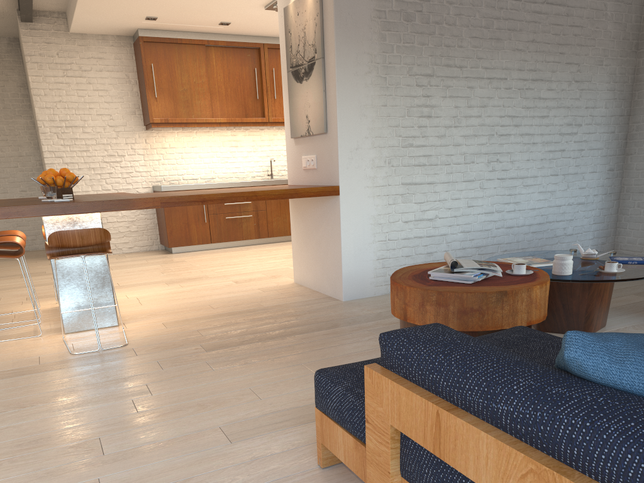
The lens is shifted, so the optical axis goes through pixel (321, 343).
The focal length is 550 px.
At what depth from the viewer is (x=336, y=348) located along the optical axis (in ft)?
11.0

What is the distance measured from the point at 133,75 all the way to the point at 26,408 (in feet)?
20.3

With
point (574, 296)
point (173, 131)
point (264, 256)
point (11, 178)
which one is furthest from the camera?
point (11, 178)

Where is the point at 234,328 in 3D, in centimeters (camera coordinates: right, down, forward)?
(-62, -11, 388)

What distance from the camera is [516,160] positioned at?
4.96 m

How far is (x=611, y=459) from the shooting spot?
88cm

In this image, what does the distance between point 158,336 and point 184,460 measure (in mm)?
1831

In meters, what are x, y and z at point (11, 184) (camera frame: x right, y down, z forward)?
(-4.73, -2.43, 8.36)

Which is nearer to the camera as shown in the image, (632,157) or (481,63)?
(481,63)

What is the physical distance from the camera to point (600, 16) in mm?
4980

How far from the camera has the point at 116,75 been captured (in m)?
7.26

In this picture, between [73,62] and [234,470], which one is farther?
[73,62]

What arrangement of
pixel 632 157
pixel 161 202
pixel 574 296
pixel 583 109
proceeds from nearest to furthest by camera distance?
pixel 574 296, pixel 161 202, pixel 583 109, pixel 632 157

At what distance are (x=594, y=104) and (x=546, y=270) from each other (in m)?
2.95

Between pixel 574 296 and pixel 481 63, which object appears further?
pixel 481 63

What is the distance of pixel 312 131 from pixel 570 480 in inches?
159

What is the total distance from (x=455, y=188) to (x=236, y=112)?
4.24 meters

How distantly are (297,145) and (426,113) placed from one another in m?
1.13

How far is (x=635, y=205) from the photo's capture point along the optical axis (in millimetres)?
5598

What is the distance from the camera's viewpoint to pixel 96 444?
228cm

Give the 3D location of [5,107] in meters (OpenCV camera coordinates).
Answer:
(-4.66, -3.47, 8.08)

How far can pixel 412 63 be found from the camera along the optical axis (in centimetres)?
425

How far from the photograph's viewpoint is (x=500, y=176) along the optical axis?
194 inches
